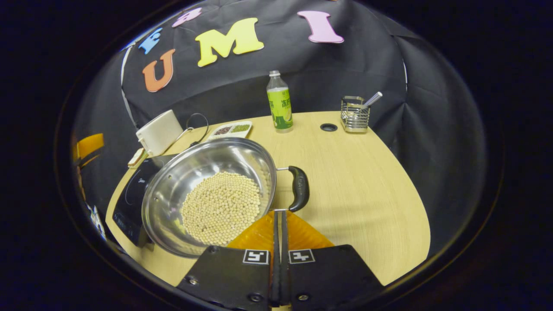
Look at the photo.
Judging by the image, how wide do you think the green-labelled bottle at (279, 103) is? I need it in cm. Around 6.1 cm.
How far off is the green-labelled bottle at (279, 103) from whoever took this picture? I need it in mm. Around 357 mm.
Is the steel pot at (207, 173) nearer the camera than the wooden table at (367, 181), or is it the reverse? The wooden table.
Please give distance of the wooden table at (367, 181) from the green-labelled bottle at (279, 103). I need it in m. Around 0.312 m.
